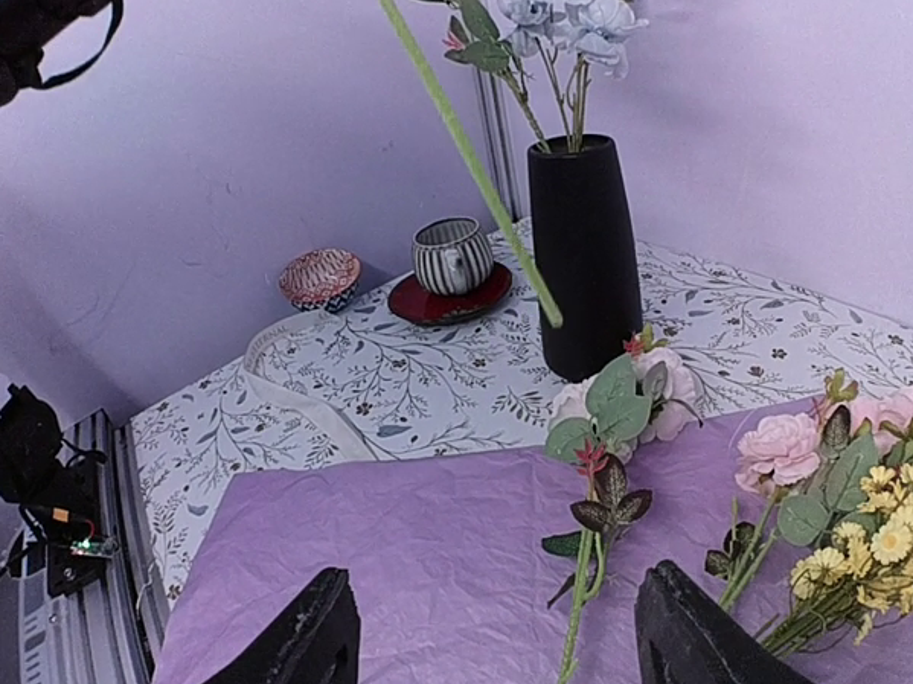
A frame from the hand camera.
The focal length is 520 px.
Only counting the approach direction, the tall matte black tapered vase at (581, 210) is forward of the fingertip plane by 326 millimeters.
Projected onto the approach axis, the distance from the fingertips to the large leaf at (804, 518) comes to 126 millimeters.
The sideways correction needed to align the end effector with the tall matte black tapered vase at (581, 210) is 70 millimeters right.
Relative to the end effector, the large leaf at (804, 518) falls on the right.
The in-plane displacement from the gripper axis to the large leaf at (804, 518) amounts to 193 millimeters right and 133 millimeters down.
